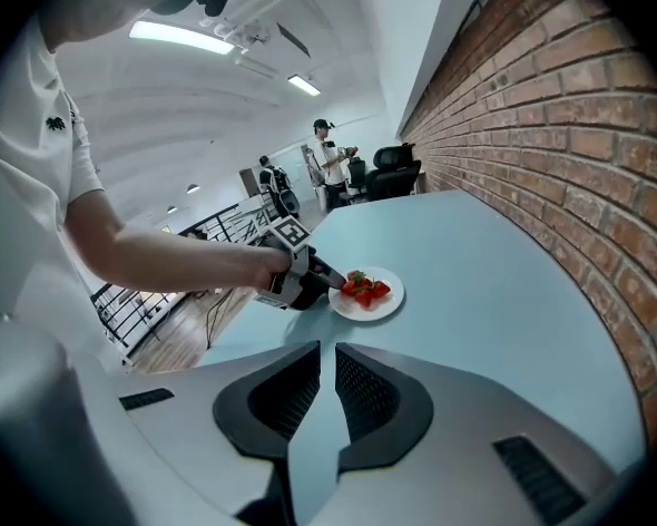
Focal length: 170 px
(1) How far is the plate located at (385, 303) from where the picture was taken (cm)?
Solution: Roughly 29.7 centimetres.
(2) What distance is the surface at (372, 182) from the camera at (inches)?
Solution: Depth: 43.2 inches.
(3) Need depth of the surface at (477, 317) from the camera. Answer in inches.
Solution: Roughly 8.5 inches.
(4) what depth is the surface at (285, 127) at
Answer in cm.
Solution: 393.4 centimetres, roughly.
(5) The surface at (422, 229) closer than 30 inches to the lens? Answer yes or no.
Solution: Yes.
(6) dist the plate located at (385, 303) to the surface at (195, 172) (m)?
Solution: Close to 6.635 metres.
